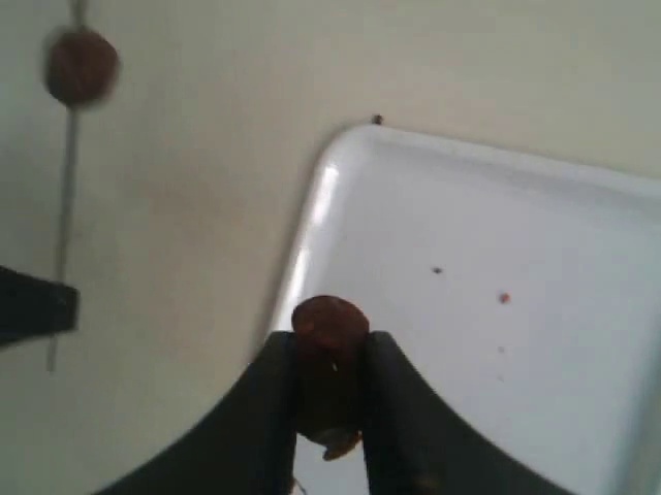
Given the tray located at <341, 166> and the spot at <59, 230>, return the one farther from the camera. Tell me briefly.
=> The spot at <59, 230> sits farther back.
At what distance from the camera does the spot at <172, 463> appear? No need to be exact. Tell me briefly.
=> I'd estimate 67 millimeters.
Estimate the camera's range to the spot at <199, 285>. No need to be exact. Tell me briefly.
=> The depth is 354 millimeters.
How far back from the spot at <658, 90> is the spot at <235, 70> along the optical axis? No need to be exact. Tell me briefly.
=> Close to 154 millimeters.
Estimate how far from the lens the spot at <345, 233> is. No need to be exact. Tell me briefly.
=> 282 millimeters or so.
Roughly how far is the spot at <658, 90> from the tray located at <341, 166> in the actual scene? No need to be exact. Tell me briefly.
=> approx 150 millimeters
So how far away from us is the spot at <346, 38> in this picture? No need to be exact. Tell me briefly.
=> 303 millimeters or so.
The spot at <172, 463> from the spot at <59, 230>, distance? No need to be exact. Tell me briefly.
=> Roughly 478 millimeters.
